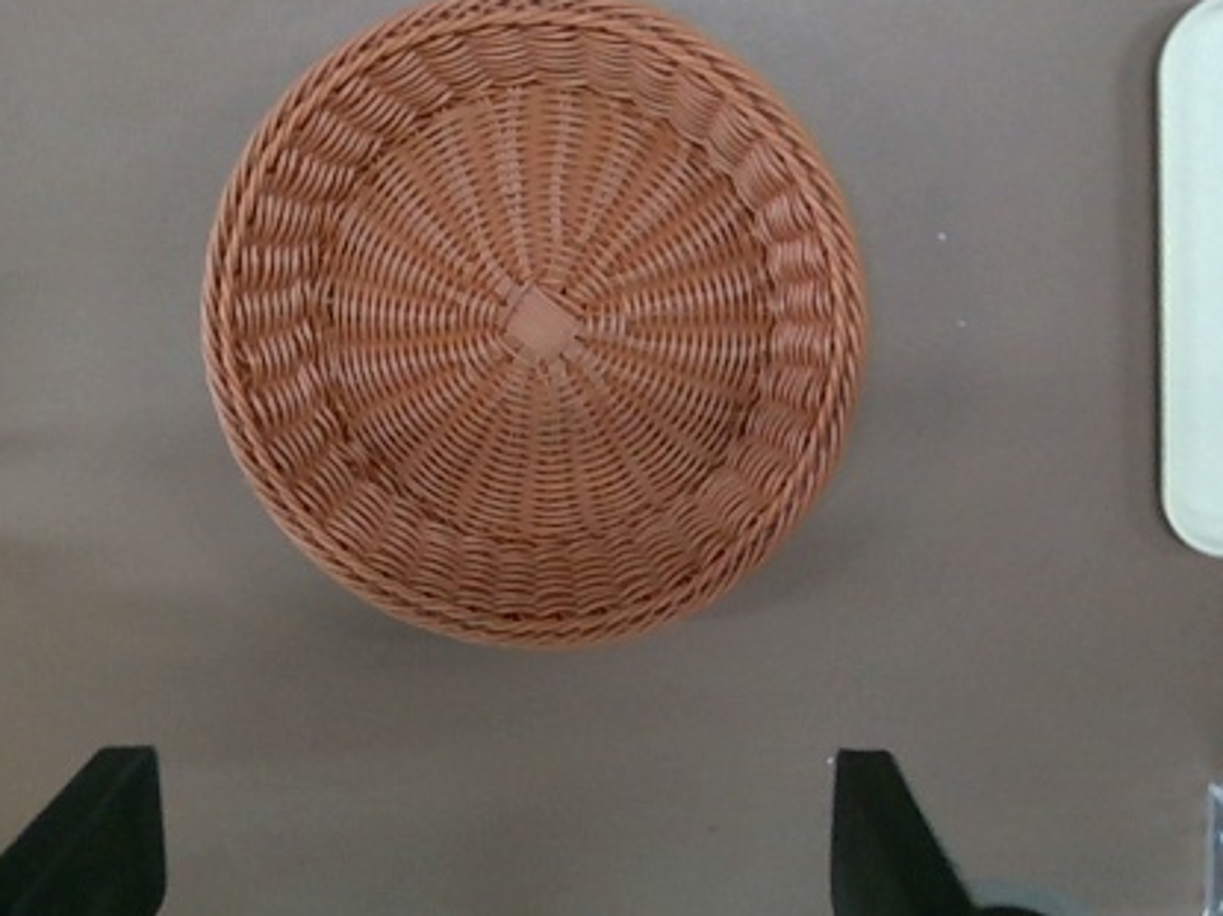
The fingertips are 40.3 cm off the table.
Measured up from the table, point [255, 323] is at 4.0 cm.
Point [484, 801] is 0.0 cm above the table.
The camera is 55.2 cm above the table.
